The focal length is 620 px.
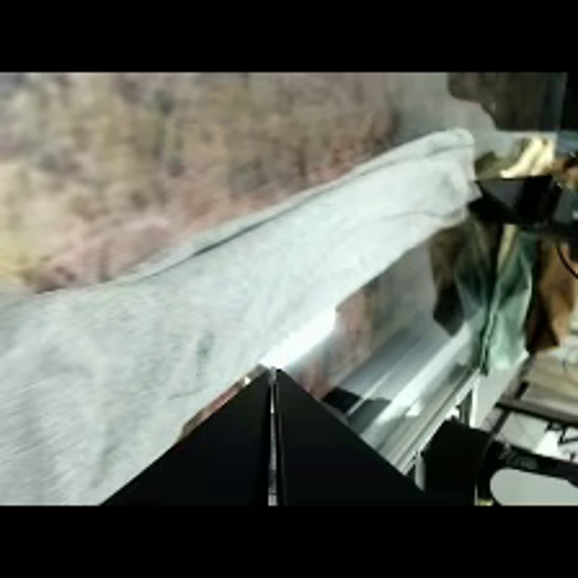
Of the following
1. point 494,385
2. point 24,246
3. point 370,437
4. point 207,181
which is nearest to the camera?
point 24,246

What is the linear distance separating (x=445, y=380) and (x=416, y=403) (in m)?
0.119

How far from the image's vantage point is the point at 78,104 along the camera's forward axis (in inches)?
13.17

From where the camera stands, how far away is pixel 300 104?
51.1cm

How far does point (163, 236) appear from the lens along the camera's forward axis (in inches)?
16.14

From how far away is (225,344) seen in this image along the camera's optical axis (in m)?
0.447

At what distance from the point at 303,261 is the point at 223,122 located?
0.436 feet

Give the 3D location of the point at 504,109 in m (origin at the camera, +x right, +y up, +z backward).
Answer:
(0.338, 0.273, -0.891)

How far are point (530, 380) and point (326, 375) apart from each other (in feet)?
12.598

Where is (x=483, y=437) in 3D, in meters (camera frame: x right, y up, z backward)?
(0.284, -0.184, -0.821)

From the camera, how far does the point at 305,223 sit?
0.506m

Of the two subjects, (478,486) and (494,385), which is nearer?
(478,486)

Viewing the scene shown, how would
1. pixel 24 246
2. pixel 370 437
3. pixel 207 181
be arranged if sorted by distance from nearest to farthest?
pixel 24 246
pixel 207 181
pixel 370 437

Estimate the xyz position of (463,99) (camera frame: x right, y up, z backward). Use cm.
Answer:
(24.1, 24.9, -77.0)

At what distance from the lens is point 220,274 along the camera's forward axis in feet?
1.405

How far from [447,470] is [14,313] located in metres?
0.661

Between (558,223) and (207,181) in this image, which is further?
(558,223)

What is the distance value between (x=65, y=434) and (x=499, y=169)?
75.9 cm

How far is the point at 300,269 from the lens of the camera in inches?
19.96

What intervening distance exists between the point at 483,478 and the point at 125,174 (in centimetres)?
63.9

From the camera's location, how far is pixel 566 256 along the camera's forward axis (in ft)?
2.900

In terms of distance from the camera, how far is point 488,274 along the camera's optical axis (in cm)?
96.5

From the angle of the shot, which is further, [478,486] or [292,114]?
[478,486]
